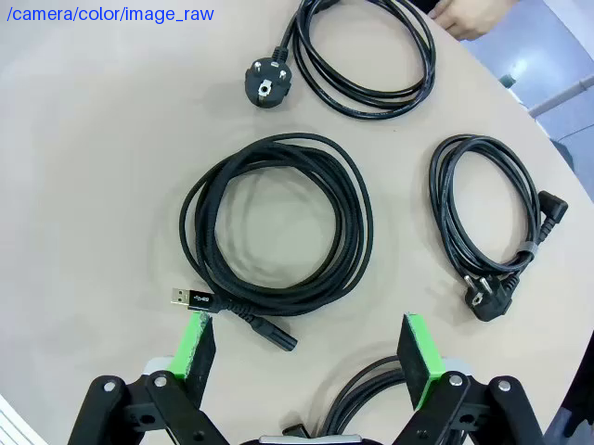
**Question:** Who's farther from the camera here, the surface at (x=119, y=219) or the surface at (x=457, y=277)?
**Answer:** The surface at (x=457, y=277).

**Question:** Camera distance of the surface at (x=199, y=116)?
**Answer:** 25.6 centimetres.

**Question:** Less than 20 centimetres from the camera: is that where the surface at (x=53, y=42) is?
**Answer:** No.

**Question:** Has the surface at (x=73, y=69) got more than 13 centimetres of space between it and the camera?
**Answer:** Yes.

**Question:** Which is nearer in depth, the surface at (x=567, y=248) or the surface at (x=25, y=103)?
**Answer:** The surface at (x=25, y=103).

